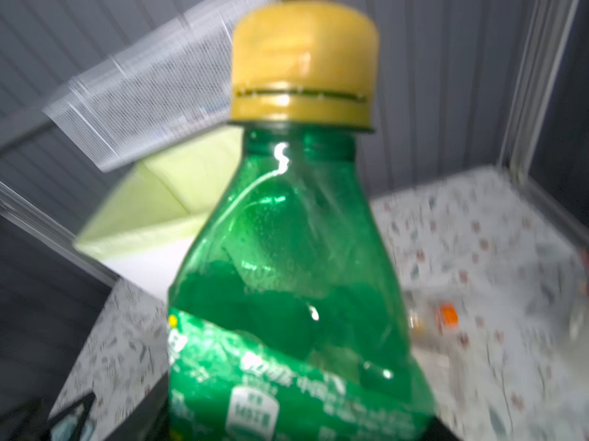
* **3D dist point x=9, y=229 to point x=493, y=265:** 110.3 centimetres.
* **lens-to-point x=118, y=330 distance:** 66.0 centimetres.
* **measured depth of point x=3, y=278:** 59.0 centimetres.
